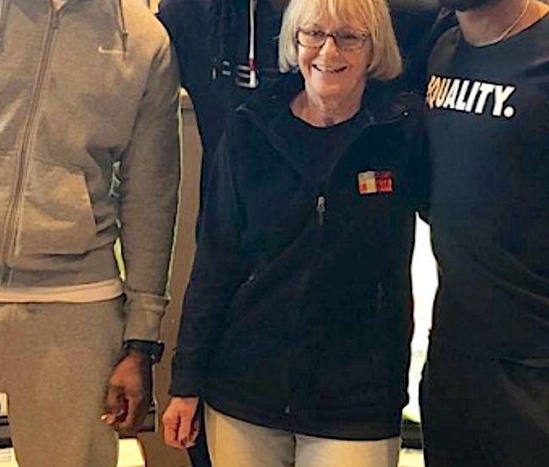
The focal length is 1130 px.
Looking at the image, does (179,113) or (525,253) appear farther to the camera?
(179,113)

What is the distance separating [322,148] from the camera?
5.48 feet

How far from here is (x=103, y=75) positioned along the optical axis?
5.74 feet

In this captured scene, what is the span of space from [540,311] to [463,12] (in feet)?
1.49

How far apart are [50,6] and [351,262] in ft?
1.99

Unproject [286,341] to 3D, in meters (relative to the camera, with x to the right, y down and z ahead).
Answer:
(0.02, 0.16, 1.69)

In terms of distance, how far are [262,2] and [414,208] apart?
17.0 inches

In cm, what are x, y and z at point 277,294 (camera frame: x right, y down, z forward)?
(0, 9, 170)

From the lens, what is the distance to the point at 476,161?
64.7 inches

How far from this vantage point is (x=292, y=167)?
5.50 ft

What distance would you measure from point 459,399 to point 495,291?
18 cm

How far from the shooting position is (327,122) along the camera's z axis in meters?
1.68

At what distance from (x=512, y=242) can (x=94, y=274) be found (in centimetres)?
65

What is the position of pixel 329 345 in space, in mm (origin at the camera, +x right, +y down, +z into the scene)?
(82, 166, 1686)

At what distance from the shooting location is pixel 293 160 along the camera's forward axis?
1.67 metres

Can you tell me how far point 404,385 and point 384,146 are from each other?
0.37m

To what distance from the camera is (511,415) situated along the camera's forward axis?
65.1 inches

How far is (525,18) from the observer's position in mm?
1652

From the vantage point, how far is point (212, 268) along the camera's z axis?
176 cm
